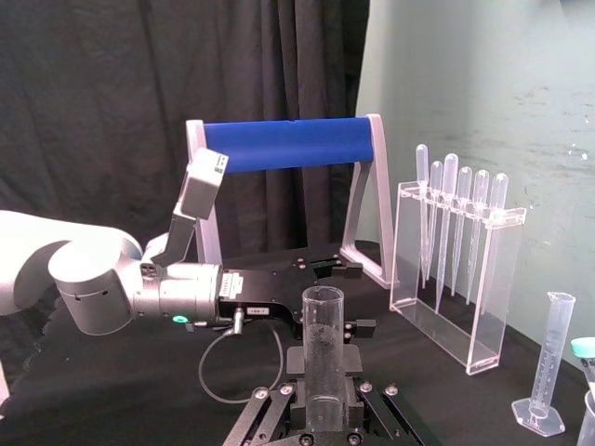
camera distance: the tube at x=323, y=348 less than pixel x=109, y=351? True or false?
true

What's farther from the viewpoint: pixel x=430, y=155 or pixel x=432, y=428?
pixel x=430, y=155

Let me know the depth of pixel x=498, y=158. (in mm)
786 millimetres

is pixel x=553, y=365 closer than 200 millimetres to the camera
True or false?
false

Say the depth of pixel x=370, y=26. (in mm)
1191 millimetres

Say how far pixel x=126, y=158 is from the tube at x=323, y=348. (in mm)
1030 millimetres

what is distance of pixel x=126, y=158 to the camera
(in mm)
1014 millimetres

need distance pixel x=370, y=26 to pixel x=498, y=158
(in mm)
682 millimetres

